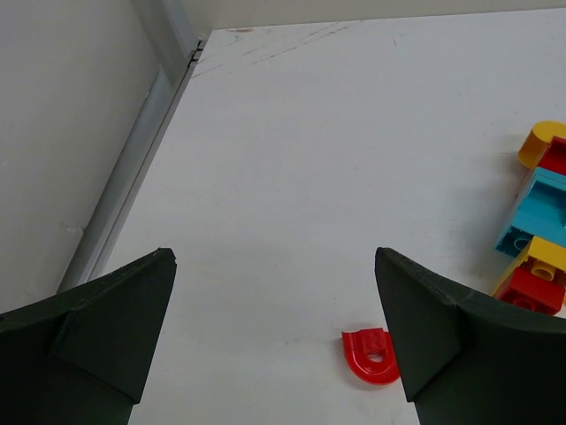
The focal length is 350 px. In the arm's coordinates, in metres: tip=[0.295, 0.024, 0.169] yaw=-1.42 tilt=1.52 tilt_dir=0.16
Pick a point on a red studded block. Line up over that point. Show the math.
Red studded block: pixel (523, 289)
Spot straight below the gripper: (307, 352)
Gap right in the picture ≈ 0.154 m
Gap up in the picture ≈ 0.021 m
Picture right, in the arm's axes = (cos(yaw), sin(yaw)) = (cos(-1.42), sin(-1.42)) = (0.150, -0.989)
Picture up, in the arm's axes = (-sin(yaw), cos(yaw)) = (0.989, 0.150)
Move = gap right * picture right + gap up * picture up = 0.154 * (0.150, -0.989) + 0.021 * (0.989, 0.150) = (0.044, -0.149) m
New position = tip + move = (0.295, 0.024) + (0.044, -0.149) = (0.339, -0.125) m
Length of the move = sqrt(0.044^2 + (-0.149)^2) = 0.155 m
Lined up to begin with (within 0.02 m)? 0.155 >= 0.02, so no
